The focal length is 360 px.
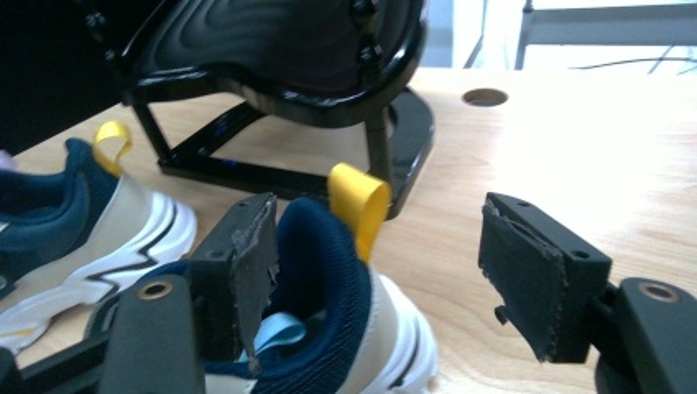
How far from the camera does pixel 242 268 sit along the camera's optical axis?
71 millimetres

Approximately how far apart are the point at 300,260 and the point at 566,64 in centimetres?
208.7

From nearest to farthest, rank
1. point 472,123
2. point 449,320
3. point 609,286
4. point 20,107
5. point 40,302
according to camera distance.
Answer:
point 609,286, point 449,320, point 40,302, point 472,123, point 20,107

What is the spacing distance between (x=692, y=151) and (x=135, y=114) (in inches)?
19.25

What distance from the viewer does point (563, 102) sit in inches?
14.86

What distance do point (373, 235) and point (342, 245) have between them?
0.067 ft

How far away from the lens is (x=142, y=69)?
320mm

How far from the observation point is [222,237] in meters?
0.08

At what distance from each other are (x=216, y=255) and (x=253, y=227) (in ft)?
0.04

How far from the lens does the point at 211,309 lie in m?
0.07

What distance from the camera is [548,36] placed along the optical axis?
147.3 cm

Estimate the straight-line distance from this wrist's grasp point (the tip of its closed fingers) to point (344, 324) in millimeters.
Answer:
40

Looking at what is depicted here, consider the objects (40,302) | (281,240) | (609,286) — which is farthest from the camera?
(40,302)

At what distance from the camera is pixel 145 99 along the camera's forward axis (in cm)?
29.3

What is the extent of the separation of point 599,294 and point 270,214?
0.243 ft

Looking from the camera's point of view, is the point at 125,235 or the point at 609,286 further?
the point at 125,235

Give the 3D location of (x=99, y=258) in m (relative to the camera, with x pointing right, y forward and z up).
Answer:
(-0.163, 0.233, -0.041)

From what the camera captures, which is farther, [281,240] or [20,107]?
[20,107]

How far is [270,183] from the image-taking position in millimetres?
319

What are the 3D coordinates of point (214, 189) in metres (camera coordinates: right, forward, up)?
(-0.129, 0.345, 0.006)

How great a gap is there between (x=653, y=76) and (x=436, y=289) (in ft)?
1.25

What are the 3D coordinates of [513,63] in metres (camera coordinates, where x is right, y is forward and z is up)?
(0.753, 1.610, 0.604)

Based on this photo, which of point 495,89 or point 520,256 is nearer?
point 520,256

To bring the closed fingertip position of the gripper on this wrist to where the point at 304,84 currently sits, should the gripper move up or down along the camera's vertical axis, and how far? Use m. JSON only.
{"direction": "up", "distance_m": 0.079}

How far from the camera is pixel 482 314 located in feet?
0.67

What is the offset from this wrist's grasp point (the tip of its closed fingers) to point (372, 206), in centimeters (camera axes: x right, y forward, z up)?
(0.0, 1.8, 0.3)

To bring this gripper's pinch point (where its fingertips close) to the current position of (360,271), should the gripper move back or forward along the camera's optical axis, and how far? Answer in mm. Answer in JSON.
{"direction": "forward", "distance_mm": 19}
